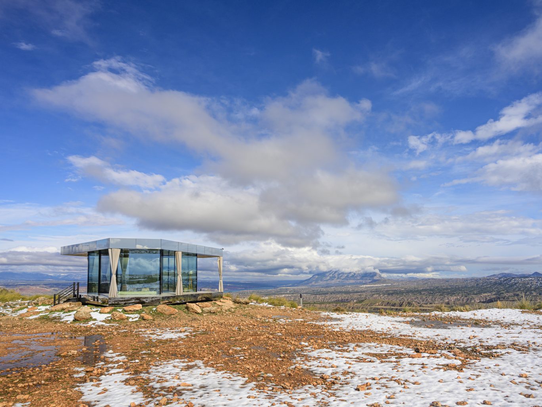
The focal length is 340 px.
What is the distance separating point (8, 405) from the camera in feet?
23.9

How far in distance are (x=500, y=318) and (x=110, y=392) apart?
22.6 m

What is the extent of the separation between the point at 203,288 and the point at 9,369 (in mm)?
34896

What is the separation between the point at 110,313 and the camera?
21.0 m

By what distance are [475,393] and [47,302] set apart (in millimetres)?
32762

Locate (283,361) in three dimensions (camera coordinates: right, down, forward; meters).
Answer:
(0.40, 5.11, 10.91)

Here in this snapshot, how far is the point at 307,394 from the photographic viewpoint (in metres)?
7.77

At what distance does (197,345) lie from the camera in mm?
13399

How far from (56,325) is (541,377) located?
21.4 metres

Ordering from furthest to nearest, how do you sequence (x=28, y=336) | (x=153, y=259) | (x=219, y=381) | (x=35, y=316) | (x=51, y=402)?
(x=153, y=259) → (x=35, y=316) → (x=28, y=336) → (x=219, y=381) → (x=51, y=402)

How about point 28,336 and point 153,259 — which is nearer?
point 28,336

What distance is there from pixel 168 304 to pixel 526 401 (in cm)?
2306

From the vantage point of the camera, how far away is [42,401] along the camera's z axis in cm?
751

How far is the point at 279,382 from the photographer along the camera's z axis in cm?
873

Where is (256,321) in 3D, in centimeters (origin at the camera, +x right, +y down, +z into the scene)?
(-89, 720, 2058)

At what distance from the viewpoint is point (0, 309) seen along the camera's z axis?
87.1 ft

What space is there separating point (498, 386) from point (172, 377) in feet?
26.5

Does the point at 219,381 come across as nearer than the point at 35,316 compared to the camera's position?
Yes

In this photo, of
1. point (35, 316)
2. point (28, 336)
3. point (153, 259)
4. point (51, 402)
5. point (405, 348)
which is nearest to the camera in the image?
point (51, 402)

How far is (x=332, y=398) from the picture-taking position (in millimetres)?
7526

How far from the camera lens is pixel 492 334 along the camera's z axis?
49.6ft

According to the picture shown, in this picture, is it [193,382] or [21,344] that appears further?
[21,344]

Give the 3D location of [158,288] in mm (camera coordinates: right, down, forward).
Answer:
(-8880, 6758, 26960)
